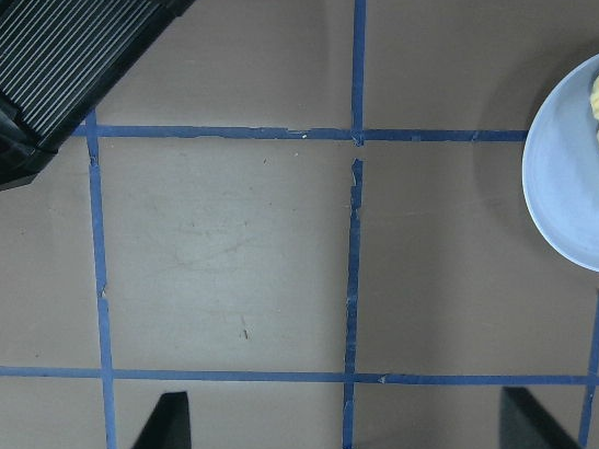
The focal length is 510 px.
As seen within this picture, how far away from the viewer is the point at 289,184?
0.474 meters

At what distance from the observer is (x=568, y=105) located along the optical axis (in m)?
0.449

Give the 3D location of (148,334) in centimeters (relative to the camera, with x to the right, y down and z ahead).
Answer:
(-15.0, 10.9, 50.6)

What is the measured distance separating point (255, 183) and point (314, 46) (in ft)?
0.438

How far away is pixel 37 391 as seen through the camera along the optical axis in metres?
0.521

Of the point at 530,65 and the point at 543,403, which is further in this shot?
the point at 543,403

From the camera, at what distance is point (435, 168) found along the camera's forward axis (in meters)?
0.468

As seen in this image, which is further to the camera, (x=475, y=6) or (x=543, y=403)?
(x=543, y=403)

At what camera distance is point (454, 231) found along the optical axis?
0.481 m

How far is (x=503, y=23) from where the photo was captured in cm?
44.2

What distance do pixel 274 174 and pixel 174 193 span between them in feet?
0.313

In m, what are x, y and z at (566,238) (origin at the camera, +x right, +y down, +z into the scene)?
(0.248, 0.013, 0.471)

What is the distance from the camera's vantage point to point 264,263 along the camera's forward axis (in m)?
0.490

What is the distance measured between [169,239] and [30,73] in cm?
18.6

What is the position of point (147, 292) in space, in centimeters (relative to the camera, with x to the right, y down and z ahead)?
(-14.9, 6.7, 49.7)

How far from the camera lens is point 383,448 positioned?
1.734 ft

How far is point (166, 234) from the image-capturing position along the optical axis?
1.592ft

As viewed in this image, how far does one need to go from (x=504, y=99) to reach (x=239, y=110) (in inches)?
9.42

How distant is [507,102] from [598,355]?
0.268 m

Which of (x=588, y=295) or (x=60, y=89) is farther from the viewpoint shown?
(x=588, y=295)

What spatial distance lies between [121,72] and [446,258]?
343 mm

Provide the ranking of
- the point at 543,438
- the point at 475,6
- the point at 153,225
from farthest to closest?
the point at 153,225 > the point at 475,6 > the point at 543,438

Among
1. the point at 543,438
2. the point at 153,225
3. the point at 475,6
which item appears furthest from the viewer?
the point at 153,225
